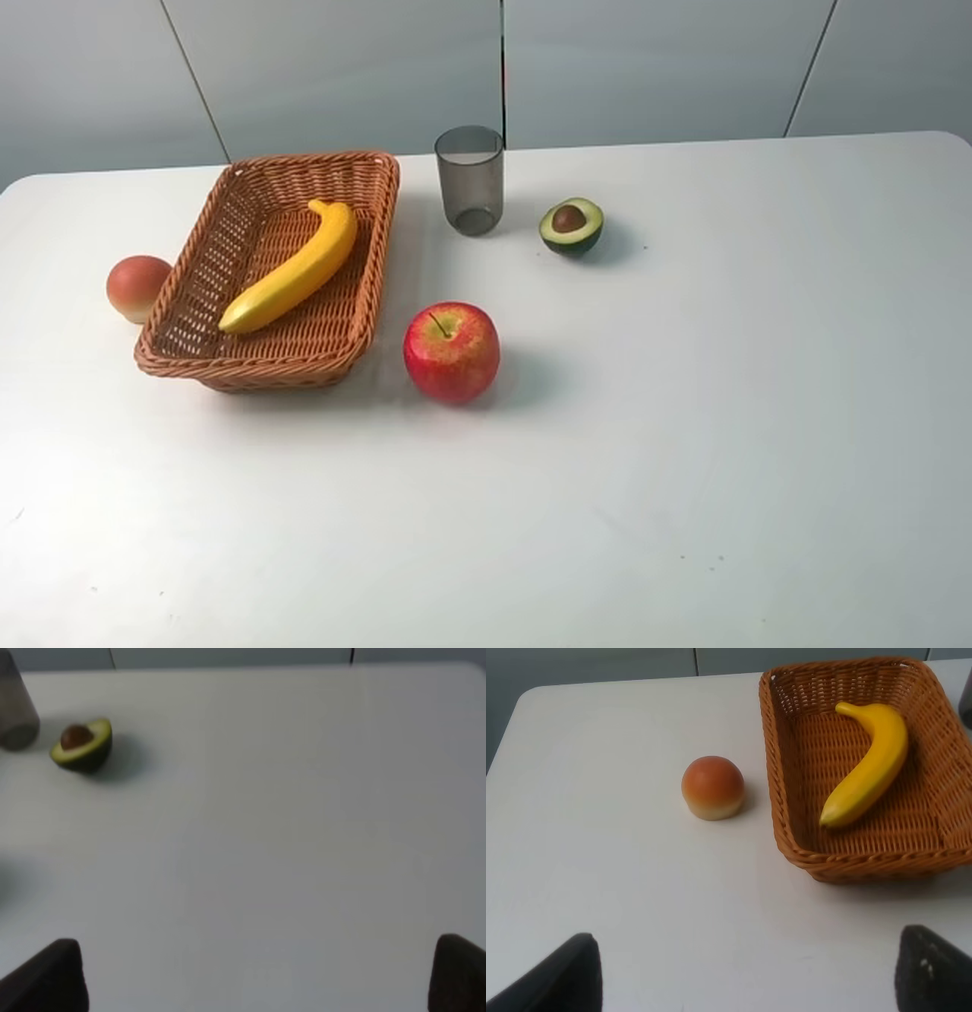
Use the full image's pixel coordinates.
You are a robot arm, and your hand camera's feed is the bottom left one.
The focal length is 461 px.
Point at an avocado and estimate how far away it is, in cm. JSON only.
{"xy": [81, 744], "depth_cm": 44.6}
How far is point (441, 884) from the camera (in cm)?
39.2
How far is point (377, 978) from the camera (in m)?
0.342
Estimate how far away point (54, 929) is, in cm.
38.0
